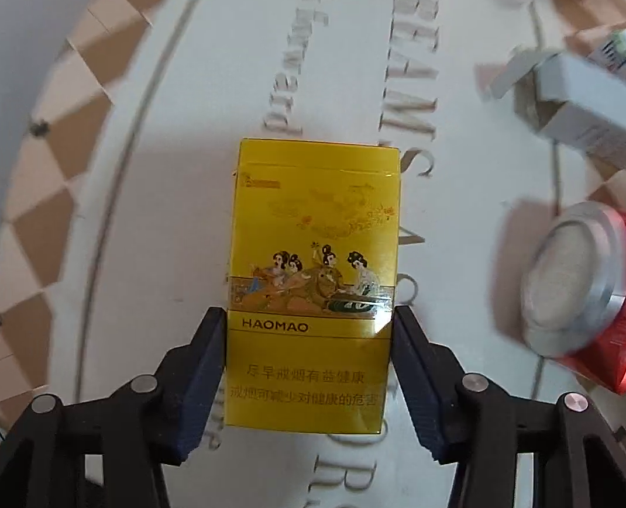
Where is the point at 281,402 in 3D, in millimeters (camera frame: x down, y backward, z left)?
(49, -111, 10)

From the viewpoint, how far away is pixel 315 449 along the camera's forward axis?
0.146m

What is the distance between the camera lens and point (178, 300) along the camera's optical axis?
0.506 ft

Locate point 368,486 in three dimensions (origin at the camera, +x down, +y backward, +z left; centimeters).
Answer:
(11.1, -14.3, -2.6)

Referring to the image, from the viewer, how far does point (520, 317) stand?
5.93 inches

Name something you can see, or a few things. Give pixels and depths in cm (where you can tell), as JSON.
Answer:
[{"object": "round table", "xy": [200, 104], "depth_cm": 16.6}, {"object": "red can", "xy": [615, 302]}, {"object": "yellow cigarette pack", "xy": [314, 280], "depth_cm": 11.1}]

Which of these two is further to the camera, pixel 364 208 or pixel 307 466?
pixel 307 466

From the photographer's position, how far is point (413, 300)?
0.501 ft

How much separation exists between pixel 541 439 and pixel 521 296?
0.094 metres

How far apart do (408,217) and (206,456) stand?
147 millimetres

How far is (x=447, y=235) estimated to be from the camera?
15.6 cm

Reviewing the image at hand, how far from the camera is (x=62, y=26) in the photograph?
178 millimetres

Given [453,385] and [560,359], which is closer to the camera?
[453,385]

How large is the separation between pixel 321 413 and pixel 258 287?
0.047 metres

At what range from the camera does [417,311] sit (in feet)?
0.499

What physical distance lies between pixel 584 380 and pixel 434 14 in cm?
22.9

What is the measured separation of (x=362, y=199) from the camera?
0.365ft
